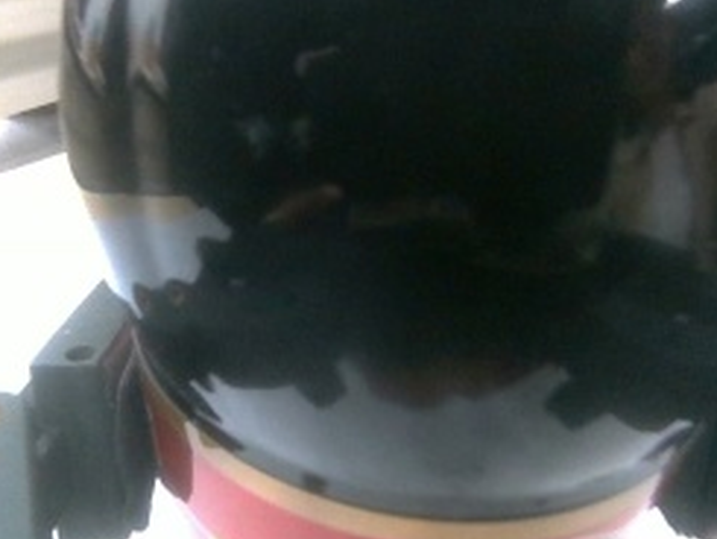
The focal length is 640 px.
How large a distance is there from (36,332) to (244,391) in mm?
217

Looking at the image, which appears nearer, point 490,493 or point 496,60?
point 496,60

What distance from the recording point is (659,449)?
2.64 inches

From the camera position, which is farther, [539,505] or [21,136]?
[21,136]

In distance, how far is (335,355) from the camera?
0.056m

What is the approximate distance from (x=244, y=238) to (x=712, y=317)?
0.040 metres

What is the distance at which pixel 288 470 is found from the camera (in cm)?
6.6

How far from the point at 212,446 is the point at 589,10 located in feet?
0.183

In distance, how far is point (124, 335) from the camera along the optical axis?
0.080 meters

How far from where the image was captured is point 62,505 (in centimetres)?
7.5

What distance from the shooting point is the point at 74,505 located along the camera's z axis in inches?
3.01

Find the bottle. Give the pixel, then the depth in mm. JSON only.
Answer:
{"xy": [466, 162], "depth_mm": 47}

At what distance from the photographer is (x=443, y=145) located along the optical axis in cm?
4.6

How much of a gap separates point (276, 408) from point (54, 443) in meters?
0.029

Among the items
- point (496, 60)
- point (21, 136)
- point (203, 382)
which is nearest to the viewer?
point (496, 60)

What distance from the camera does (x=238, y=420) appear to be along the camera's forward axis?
0.212ft

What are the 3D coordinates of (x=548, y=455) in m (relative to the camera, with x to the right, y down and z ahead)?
(0.018, 0.018, 0.062)

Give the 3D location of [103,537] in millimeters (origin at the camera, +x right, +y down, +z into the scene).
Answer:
(-32, 33, 78)
